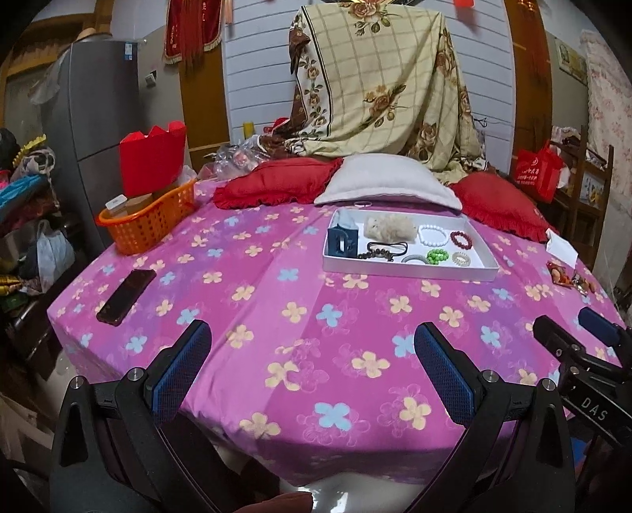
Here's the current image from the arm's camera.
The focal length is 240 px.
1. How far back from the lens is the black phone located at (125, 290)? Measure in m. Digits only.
0.390
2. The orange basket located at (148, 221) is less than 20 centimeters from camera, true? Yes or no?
no
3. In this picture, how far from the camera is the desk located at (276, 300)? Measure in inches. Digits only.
14.8
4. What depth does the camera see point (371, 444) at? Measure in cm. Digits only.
18.6
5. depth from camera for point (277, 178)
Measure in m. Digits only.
0.722
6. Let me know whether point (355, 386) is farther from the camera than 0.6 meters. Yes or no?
no
